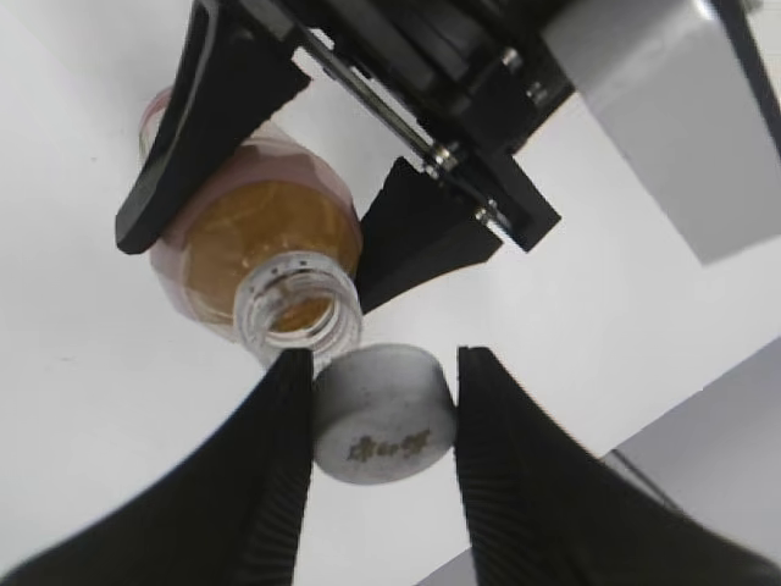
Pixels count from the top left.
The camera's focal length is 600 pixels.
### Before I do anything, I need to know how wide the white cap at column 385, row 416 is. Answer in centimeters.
2.6

